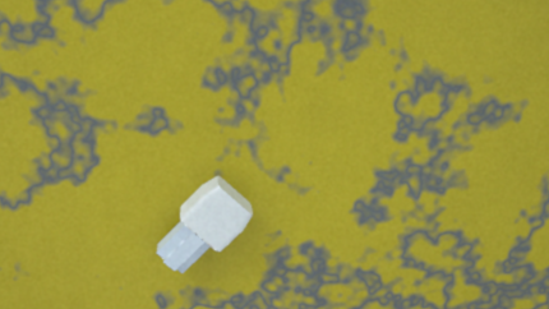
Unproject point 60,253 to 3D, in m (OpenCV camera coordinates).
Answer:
(-0.074, 0.034, 0.198)

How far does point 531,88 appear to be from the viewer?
0.20 m

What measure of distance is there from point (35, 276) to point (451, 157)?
14.9 cm

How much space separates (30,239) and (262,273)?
8.2cm

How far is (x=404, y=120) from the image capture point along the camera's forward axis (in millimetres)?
197

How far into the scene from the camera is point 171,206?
19.7cm

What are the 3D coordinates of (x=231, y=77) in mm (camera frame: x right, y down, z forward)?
(-14, -24, 185)

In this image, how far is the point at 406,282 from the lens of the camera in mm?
217

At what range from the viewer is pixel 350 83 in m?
0.19

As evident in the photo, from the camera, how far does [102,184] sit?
0.629ft

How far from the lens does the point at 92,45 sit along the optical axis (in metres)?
0.18

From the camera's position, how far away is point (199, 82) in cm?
18.5
